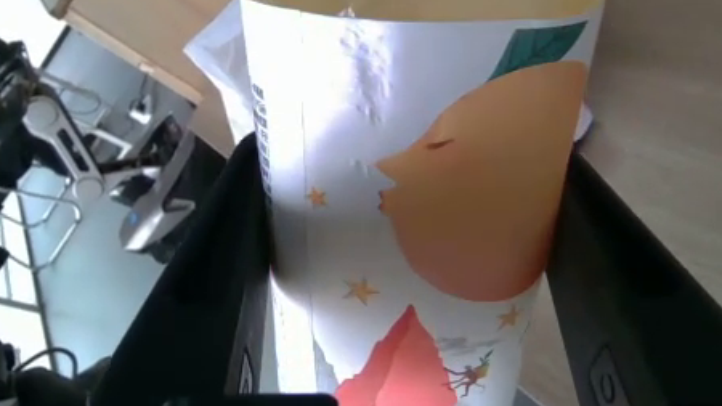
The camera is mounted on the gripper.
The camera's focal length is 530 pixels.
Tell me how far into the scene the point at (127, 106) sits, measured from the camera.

3.116 m.

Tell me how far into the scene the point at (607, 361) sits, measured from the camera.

0.082 m.

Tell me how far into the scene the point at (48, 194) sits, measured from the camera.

3.436 m.

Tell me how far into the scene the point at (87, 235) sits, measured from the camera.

3.094 m.

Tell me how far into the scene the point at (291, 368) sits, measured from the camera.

0.119 m.

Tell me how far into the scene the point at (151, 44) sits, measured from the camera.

0.857 m.

